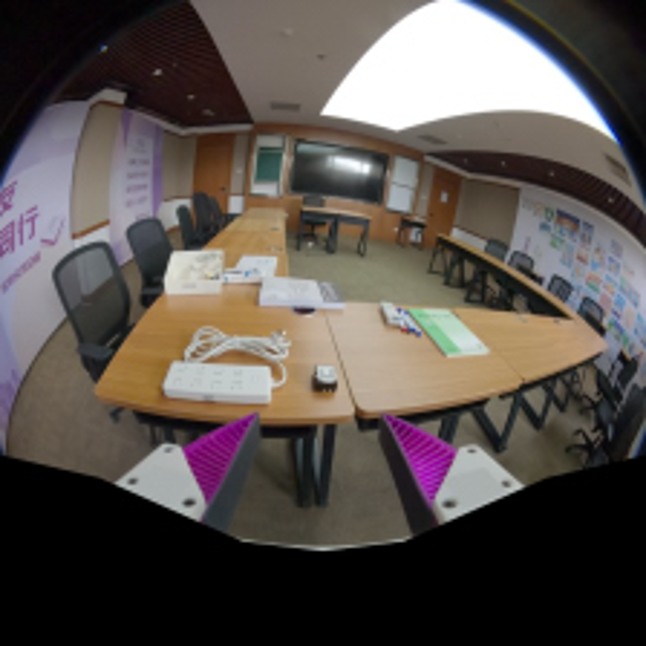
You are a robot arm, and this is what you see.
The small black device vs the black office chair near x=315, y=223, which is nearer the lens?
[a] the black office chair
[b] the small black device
b
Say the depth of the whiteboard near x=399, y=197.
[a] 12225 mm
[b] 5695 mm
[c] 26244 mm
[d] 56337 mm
b
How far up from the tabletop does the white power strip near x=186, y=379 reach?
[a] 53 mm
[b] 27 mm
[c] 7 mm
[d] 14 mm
b
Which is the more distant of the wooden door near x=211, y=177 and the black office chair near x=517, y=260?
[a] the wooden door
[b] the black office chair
a
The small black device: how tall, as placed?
28 mm.
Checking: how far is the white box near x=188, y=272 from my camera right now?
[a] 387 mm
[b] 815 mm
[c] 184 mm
b
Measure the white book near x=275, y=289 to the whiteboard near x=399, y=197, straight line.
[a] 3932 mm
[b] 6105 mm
b
